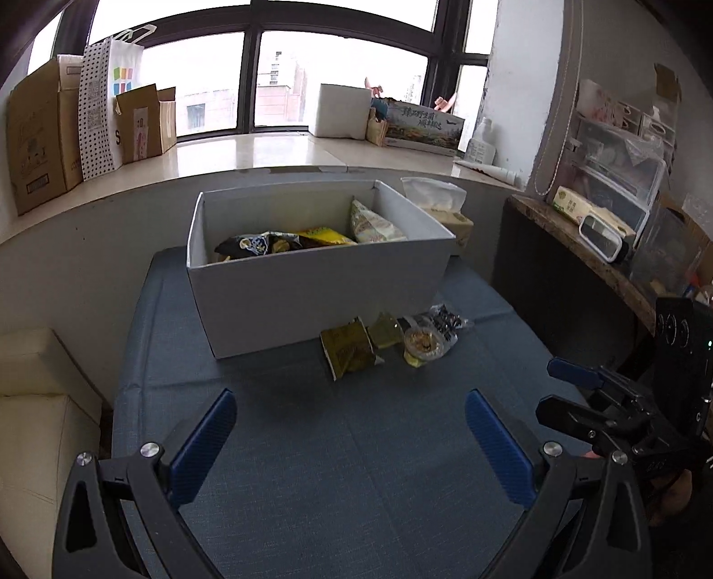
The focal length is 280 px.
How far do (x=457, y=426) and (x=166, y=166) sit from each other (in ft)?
2.203

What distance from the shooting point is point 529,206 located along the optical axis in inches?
23.58

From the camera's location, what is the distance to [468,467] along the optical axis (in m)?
0.212

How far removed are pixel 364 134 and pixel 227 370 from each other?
80.0cm

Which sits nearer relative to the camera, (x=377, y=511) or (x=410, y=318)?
(x=377, y=511)

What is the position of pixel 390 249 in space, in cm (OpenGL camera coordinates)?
(3.4, 4.1, -27.9)

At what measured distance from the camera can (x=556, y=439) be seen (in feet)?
0.763

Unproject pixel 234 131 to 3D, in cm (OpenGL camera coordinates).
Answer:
(-41.7, 55.8, -78.7)

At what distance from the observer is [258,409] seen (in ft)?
0.776

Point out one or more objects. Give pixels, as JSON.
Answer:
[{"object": "dotted bag", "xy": [101, 114]}]

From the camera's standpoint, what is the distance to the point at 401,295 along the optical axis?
0.332 meters

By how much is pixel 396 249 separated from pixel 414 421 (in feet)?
0.574

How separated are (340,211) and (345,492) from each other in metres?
0.400

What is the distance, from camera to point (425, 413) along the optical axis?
258mm

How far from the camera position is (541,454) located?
6.0 cm

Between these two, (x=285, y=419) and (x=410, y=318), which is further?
(x=410, y=318)

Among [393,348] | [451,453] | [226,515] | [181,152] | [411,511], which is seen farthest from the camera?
[181,152]

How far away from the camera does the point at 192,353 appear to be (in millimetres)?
271
